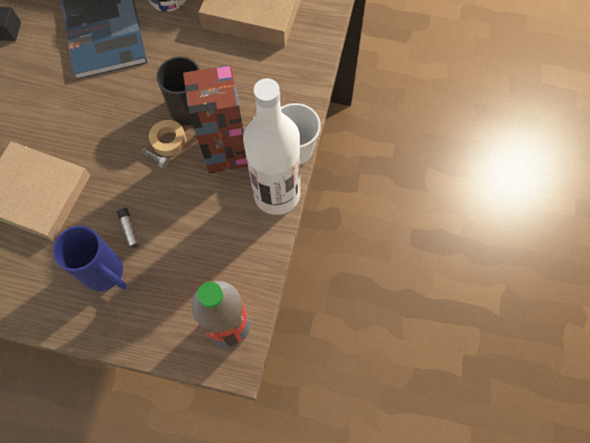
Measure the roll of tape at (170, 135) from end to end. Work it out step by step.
True span ≈ 5.6 cm
Endpoints: (152, 145), (183, 130)
Span in the image = sqrt((183 - 152)^2 + (145 - 130)^2) = 34 px
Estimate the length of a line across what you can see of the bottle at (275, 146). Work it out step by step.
True span ≈ 7.2 cm
Endpoints: (244, 147), (299, 146)
Span in the image = sqrt((299 - 244)^2 + (147 - 146)^2) = 55 px
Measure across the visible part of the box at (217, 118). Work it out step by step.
True span ≈ 6.8 cm
Endpoints: (192, 123), (240, 115)
Span in the image = sqrt((240 - 192)^2 + (123 - 115)^2) = 49 px
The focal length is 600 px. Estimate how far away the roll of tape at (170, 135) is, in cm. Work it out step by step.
Distance = focal length * true span / span in the image = 600 * 5.6 / 34 = 98.8 cm
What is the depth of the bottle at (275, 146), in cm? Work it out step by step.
Distance = focal length * true span / span in the image = 600 * 7.2 / 55 = 78.5 cm
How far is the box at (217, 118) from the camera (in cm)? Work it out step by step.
Distance = focal length * true span / span in the image = 600 * 6.8 / 49 = 83.3 cm
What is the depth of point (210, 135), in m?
0.888
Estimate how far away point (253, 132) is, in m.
0.779
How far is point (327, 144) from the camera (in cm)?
171.6
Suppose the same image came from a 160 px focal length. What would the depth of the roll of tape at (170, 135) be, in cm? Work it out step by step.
Distance = focal length * true span / span in the image = 160 * 5.6 / 34 = 26.4 cm
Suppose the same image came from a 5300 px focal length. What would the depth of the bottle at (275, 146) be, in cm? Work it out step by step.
Distance = focal length * true span / span in the image = 5300 * 7.2 / 55 = 693.8 cm
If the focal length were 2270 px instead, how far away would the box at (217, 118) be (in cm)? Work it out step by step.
Distance = focal length * true span / span in the image = 2270 * 6.8 / 49 = 315.0 cm
